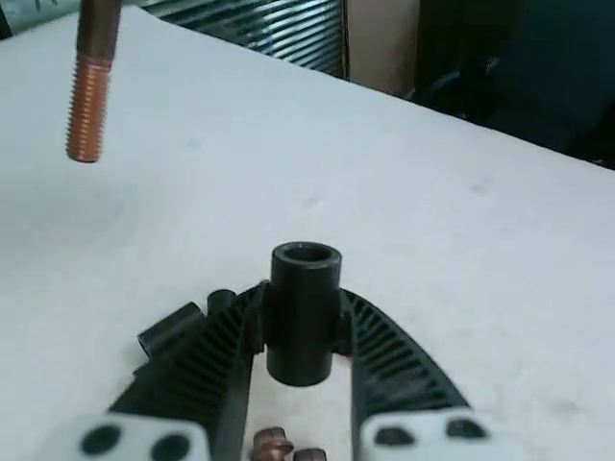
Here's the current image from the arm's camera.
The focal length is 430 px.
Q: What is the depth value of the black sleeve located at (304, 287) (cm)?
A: The black sleeve located at (304, 287) sits about 11.8 cm away.
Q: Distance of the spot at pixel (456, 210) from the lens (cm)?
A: Close to 33.5 cm.
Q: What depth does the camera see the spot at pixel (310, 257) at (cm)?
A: I'd say 13.2 cm.
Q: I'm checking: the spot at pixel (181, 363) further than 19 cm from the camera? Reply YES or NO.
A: NO
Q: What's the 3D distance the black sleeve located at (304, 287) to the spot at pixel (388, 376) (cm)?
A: I'd say 3.5 cm.
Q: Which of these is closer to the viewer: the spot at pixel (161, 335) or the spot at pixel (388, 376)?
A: The spot at pixel (388, 376) is nearer.
